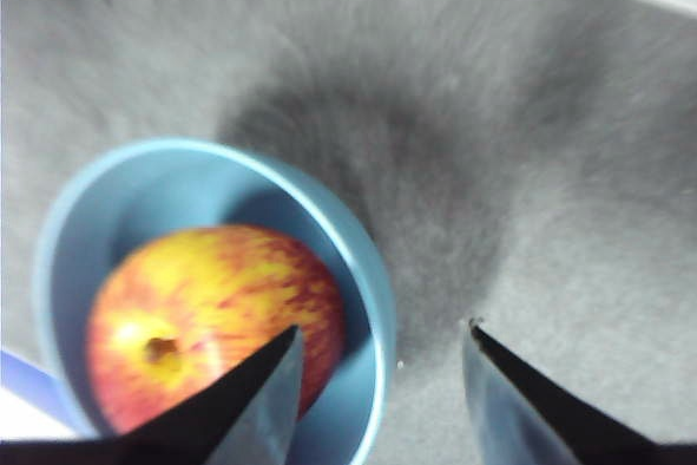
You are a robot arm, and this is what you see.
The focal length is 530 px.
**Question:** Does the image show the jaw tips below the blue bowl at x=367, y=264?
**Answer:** Yes.

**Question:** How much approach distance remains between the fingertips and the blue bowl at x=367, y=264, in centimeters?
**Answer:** Estimated 2.2 centimeters.

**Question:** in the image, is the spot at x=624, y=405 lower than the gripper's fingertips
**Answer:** Yes.

